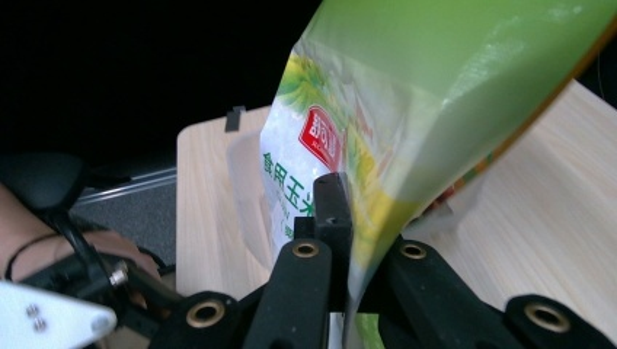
closest between the spot at x=435, y=230 and the spot at x=144, y=175 = spot at x=435, y=230
depth reading for the spot at x=253, y=175 (centimeters) = 37
depth reading for the spot at x=579, y=213 (centimeters) = 35
the spot at x=594, y=154 depth (centimeters) = 39
the spot at x=50, y=162 to the spot at x=157, y=165 dist (centimeters) = 93
the spot at x=50, y=162 distance to camera (centimeters) = 39
